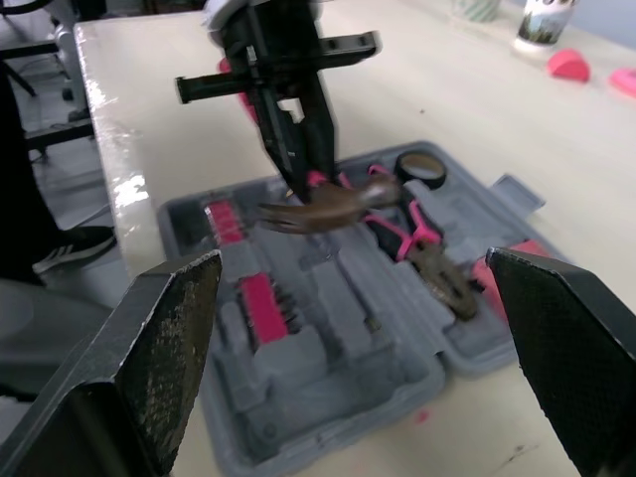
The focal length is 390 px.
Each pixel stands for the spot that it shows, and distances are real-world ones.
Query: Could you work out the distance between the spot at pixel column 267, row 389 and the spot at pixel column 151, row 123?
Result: 33 cm
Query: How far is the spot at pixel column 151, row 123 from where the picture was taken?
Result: 41 cm
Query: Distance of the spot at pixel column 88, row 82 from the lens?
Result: 48 cm
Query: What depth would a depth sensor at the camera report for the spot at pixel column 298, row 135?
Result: 22 cm
